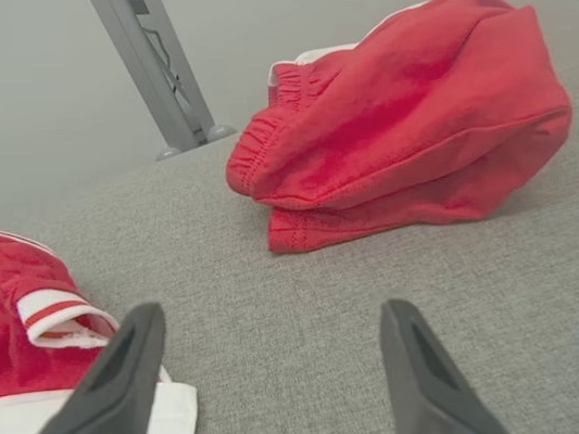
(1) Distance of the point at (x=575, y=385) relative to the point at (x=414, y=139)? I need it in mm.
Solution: around 100 millimetres
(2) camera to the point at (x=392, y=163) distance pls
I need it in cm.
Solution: around 21.4 centimetres
